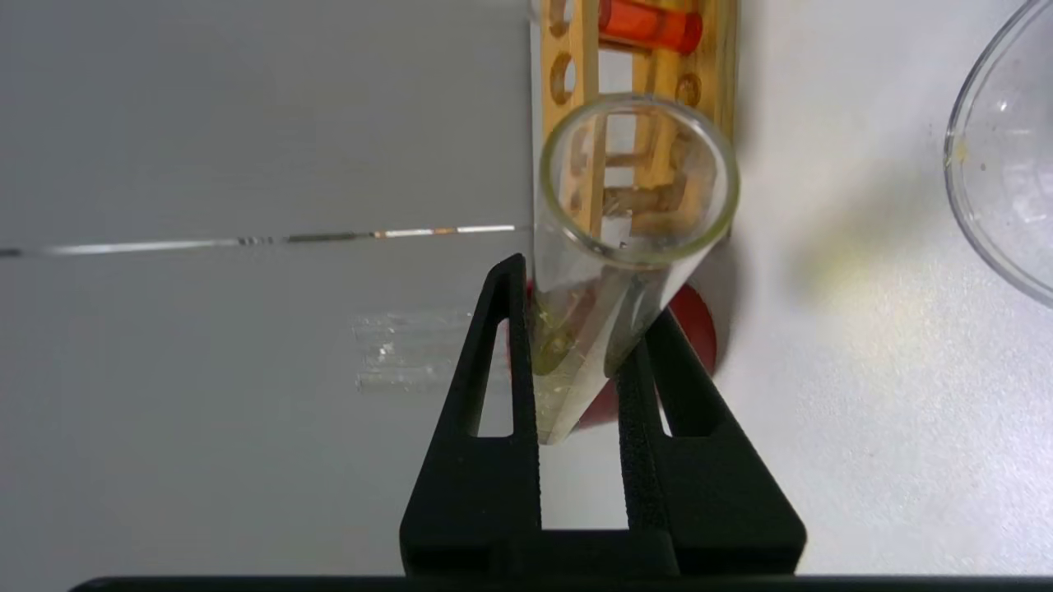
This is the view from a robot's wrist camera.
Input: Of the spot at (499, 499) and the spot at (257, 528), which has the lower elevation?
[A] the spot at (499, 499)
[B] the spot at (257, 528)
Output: [A]
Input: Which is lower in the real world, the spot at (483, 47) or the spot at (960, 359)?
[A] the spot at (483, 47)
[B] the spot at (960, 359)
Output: [B]
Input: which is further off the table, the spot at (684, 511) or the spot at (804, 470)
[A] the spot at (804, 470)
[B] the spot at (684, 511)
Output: [B]
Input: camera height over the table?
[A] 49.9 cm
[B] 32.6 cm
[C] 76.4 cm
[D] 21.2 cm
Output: [D]
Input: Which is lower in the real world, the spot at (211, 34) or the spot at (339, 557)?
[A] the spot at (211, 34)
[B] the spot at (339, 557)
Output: [B]
